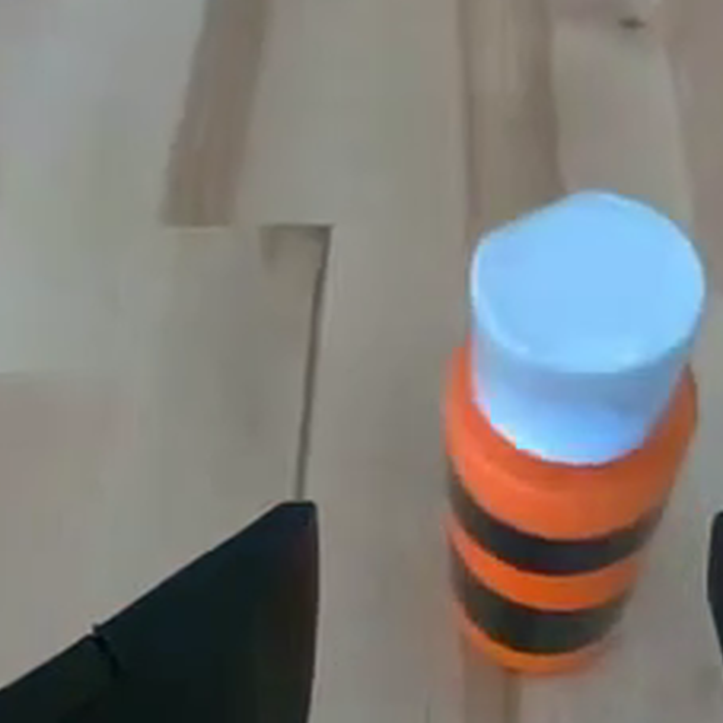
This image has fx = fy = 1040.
Let's figure out how wide the white cap @ [587, 275] is. Report lengths in millimeters. A rough figure will do. Number only.
24

Where along the depth axis is the white cap @ [587, 275], counting from the camera? Report lengths in millimeters. A rough figure will do. Number only.
117

